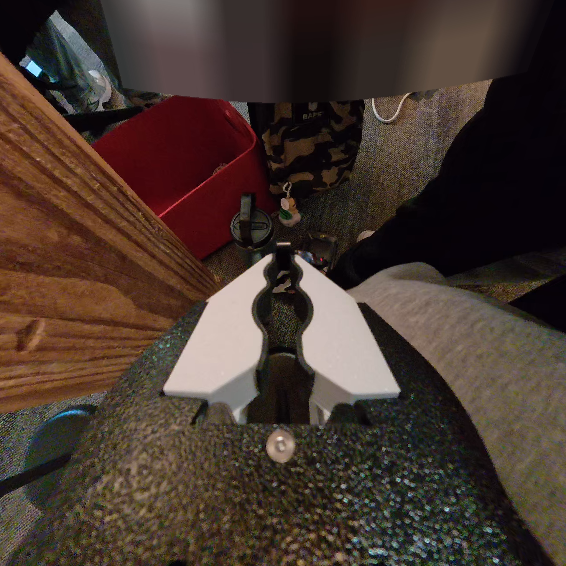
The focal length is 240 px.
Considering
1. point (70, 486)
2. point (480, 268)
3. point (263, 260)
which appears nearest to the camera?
point (70, 486)

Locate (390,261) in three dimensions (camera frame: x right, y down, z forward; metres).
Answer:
(0.222, -0.045, 0.490)

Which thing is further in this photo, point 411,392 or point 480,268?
point 480,268

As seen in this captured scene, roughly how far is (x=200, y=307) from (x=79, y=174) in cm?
13.4

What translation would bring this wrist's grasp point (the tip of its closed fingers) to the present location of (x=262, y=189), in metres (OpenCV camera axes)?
(-0.058, -0.250, 0.516)

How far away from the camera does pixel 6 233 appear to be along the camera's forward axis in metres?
0.118

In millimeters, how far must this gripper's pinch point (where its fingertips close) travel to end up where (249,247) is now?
392

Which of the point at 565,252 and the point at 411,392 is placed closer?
the point at 411,392

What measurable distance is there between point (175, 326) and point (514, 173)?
1.286 feet

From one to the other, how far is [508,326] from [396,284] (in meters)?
0.102

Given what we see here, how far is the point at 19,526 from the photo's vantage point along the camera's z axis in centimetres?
61.1

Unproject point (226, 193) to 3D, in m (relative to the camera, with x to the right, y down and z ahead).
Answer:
(-0.142, -0.224, 0.596)

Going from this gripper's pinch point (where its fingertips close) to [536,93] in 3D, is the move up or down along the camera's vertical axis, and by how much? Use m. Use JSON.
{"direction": "up", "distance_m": 0.170}

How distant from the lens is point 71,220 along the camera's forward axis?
5.85 inches

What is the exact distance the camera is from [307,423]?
0.432 m

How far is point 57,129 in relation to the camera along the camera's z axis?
131 millimetres

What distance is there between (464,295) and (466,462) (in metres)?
0.212

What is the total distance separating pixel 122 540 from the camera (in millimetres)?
38

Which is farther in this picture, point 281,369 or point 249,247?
point 281,369

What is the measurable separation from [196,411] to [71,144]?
173mm

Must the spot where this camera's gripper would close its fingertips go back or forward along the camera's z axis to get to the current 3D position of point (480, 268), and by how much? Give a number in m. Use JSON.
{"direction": "forward", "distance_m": 0.299}

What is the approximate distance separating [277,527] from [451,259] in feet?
1.596

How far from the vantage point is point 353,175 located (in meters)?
0.888

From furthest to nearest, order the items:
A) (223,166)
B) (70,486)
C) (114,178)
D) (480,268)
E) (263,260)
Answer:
(223,166), (480,268), (114,178), (263,260), (70,486)

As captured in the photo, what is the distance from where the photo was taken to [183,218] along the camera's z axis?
0.572 meters

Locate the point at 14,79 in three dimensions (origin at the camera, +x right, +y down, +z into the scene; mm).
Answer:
(-125, -94, 110)

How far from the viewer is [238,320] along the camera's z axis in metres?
0.087
